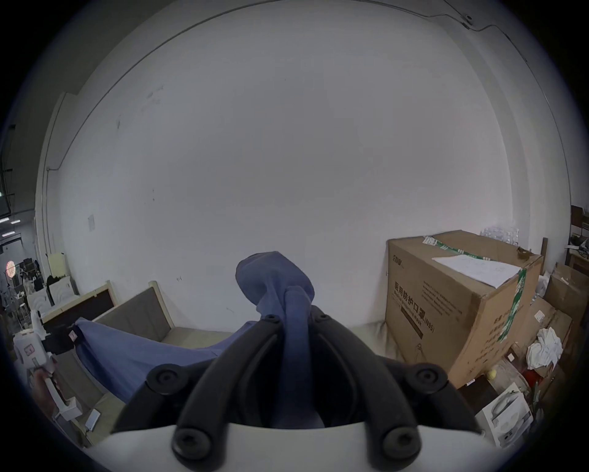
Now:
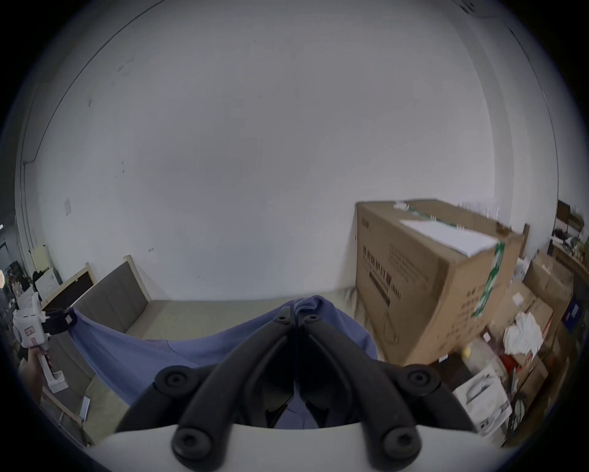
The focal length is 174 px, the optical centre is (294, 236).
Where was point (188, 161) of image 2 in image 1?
[223, 196]
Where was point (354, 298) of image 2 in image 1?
[384, 332]
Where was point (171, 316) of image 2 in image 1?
[195, 345]
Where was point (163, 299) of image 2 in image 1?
[187, 327]
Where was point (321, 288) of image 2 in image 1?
[351, 322]
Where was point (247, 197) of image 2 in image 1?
[283, 235]
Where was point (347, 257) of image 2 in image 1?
[377, 292]
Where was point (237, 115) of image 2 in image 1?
[273, 153]
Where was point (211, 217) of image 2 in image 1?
[245, 253]
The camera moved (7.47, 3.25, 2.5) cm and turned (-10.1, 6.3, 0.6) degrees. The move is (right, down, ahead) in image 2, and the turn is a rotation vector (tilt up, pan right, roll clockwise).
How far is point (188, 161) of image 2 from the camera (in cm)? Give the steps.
Same point in image 1: (223, 196)
Lens distortion: too large to triangulate
Depth: about 72.0 cm
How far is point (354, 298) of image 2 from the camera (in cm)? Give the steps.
Same point in image 1: (384, 332)
Lens distortion: too large to triangulate
Depth: about 88.7 cm
